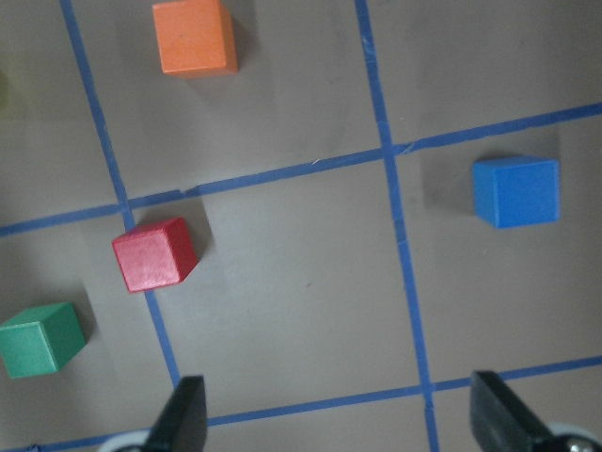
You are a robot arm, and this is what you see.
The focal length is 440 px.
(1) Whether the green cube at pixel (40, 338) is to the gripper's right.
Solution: no
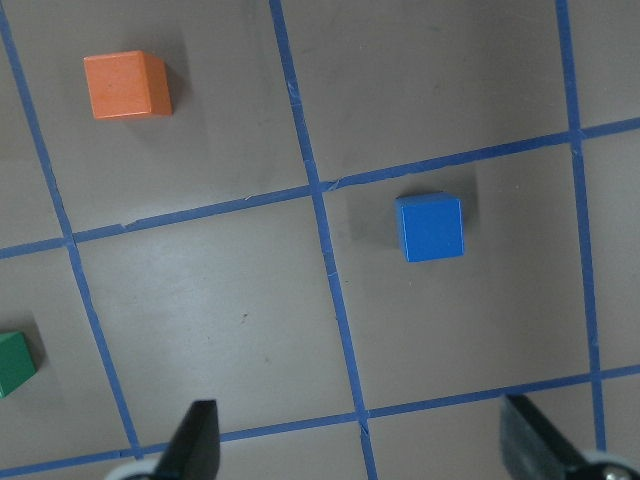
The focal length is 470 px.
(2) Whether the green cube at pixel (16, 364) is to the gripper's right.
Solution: no
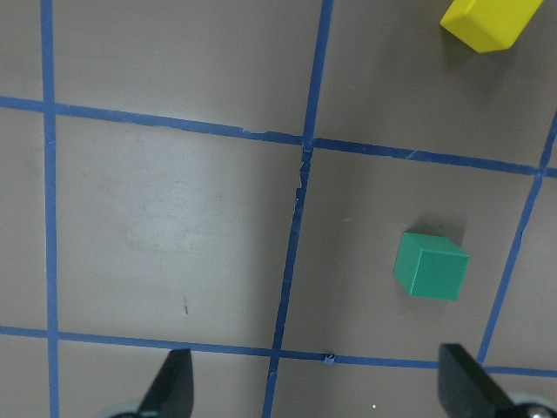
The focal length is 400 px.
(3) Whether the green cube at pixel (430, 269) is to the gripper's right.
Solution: yes
